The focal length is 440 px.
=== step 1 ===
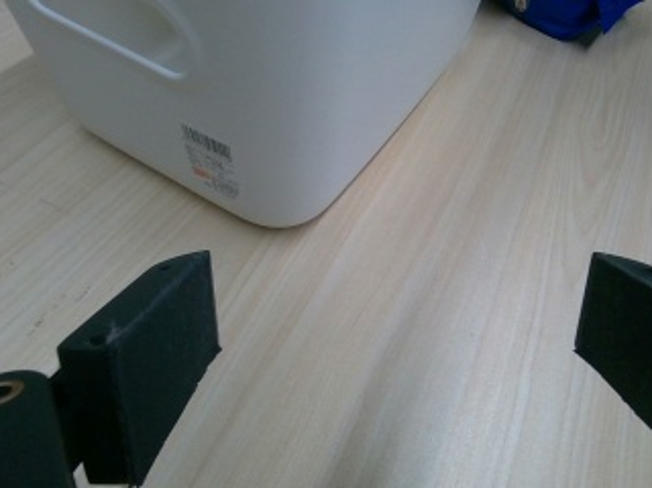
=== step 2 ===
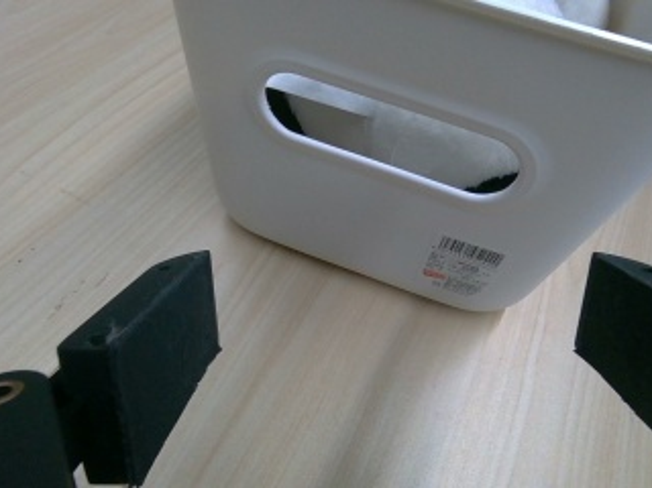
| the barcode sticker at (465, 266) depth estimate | 19 centimeters |
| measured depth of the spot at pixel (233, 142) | 19 centimeters |
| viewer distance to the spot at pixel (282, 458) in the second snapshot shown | 18 centimeters |
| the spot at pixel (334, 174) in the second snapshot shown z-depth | 18 centimeters |
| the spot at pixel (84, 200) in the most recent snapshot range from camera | 24 centimeters |
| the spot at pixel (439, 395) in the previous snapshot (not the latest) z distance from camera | 19 centimeters |
